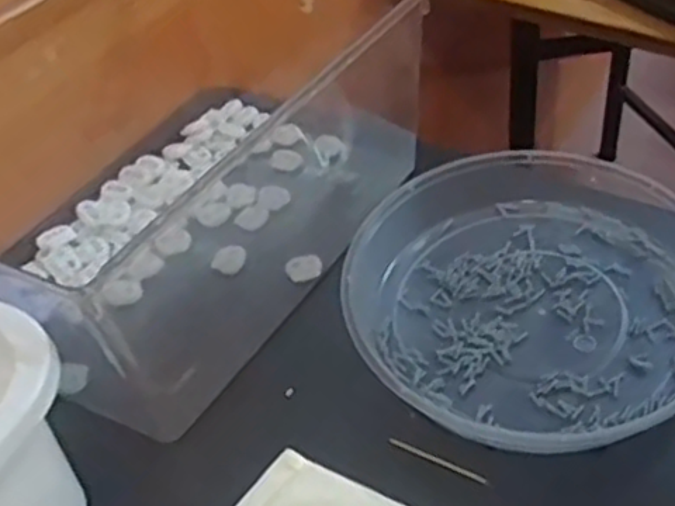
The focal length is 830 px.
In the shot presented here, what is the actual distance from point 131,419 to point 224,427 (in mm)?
49

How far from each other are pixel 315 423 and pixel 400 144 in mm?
232

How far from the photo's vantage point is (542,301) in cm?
52.1

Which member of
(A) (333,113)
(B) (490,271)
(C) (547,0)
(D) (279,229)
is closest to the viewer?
(B) (490,271)

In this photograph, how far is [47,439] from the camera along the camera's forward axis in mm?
445

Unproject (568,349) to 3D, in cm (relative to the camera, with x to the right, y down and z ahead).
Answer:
(14.0, 5.9, 49.0)

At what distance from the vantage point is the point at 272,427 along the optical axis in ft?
1.618

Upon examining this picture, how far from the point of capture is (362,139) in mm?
643

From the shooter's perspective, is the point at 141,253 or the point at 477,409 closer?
the point at 477,409

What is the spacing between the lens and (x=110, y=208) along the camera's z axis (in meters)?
0.616

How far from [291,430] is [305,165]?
0.738ft

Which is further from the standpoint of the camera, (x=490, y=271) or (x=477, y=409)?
(x=490, y=271)

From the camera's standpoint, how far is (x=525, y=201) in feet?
1.912

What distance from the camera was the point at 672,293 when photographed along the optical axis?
51.0 centimetres

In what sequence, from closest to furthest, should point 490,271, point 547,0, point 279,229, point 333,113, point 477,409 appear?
point 477,409 → point 490,271 → point 279,229 → point 333,113 → point 547,0

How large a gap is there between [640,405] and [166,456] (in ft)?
0.865

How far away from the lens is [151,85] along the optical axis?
2.234 feet

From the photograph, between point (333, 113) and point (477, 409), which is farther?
point (333, 113)

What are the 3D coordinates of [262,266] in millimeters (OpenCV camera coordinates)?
(-45, 10, 573)

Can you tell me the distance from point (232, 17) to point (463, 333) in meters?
0.341

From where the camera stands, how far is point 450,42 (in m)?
1.247

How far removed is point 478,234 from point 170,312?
0.203m

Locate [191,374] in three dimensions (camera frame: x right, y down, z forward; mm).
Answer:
(-80, 72, 515)
